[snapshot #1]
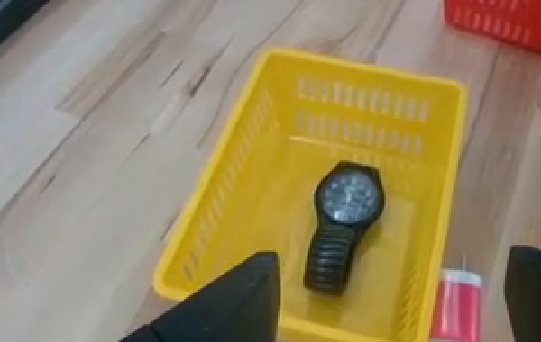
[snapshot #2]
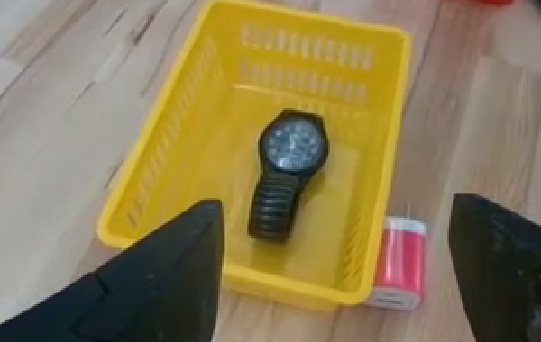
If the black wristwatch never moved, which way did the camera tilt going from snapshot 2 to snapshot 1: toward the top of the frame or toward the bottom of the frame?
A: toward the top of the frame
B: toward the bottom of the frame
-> A
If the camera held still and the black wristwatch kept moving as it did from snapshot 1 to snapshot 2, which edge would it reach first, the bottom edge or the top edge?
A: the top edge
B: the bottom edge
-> A
